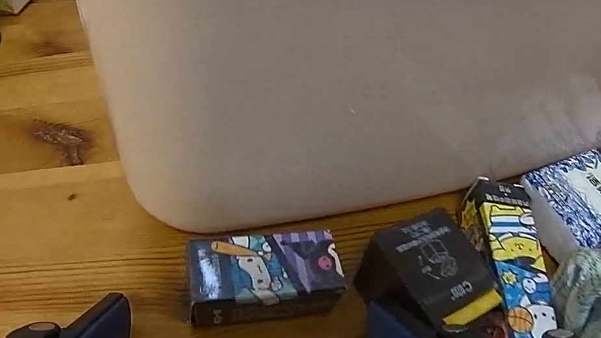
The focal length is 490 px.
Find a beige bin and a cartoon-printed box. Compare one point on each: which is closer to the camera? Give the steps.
Beige bin: pixel (319, 24), depth ≈ 10.8 cm
Cartoon-printed box: pixel (287, 274), depth ≈ 15.2 cm
Comparison: 10.8 < 15.2
Closer: beige bin
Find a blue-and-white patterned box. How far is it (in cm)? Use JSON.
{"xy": [582, 204], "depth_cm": 17.9}
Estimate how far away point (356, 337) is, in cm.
16.2
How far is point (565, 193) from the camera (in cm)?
18.3
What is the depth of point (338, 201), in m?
0.177
